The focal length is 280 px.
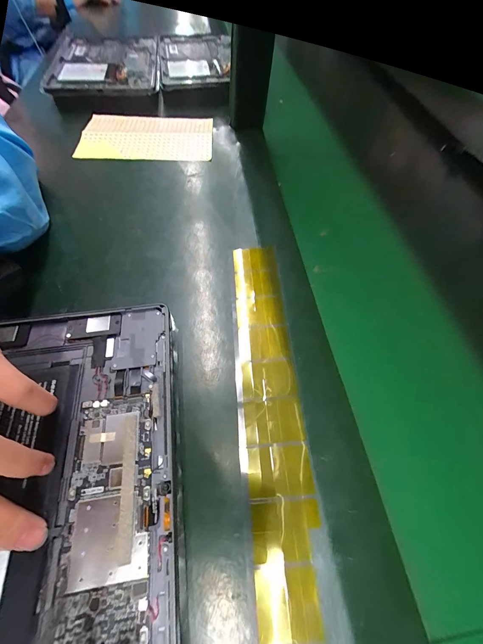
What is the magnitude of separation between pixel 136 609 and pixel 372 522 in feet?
0.449

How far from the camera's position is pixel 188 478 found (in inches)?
7.17

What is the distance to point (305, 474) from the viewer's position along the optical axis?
18.5cm

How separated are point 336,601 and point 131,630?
107 mm

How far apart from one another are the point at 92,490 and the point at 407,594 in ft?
0.612

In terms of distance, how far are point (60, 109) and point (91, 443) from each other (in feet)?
1.823

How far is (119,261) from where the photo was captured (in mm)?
289

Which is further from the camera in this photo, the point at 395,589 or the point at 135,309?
the point at 135,309

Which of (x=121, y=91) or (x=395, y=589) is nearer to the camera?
(x=395, y=589)

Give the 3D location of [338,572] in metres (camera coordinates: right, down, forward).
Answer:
(0.056, 0.144, 0.160)

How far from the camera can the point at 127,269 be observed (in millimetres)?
283

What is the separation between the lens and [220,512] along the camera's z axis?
0.575 ft

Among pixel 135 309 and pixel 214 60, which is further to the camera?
pixel 214 60

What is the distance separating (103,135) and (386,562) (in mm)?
569

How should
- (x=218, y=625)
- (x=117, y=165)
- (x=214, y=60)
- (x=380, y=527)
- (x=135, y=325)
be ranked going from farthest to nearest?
(x=214, y=60) → (x=117, y=165) → (x=135, y=325) → (x=380, y=527) → (x=218, y=625)

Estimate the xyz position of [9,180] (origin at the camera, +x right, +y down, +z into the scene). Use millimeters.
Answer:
(-198, -120, 237)

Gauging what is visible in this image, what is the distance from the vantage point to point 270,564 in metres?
0.162

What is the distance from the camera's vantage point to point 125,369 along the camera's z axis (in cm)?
19.9

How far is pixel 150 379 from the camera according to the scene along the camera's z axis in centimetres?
19.4

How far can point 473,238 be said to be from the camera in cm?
75.1

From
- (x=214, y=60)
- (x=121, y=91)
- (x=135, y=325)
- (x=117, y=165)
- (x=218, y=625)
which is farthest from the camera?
(x=214, y=60)

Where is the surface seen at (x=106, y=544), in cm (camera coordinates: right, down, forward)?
(-7.1, 11.7, 14.7)

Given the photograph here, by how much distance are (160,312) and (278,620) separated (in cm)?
20.1
